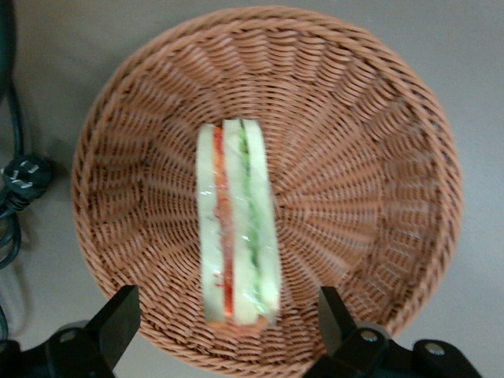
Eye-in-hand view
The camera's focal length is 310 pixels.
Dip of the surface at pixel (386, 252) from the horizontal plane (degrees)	56
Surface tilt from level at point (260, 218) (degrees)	48
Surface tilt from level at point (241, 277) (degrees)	28
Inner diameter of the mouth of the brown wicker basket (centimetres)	27.4
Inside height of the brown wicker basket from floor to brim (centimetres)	4.4
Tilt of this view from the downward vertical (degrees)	13
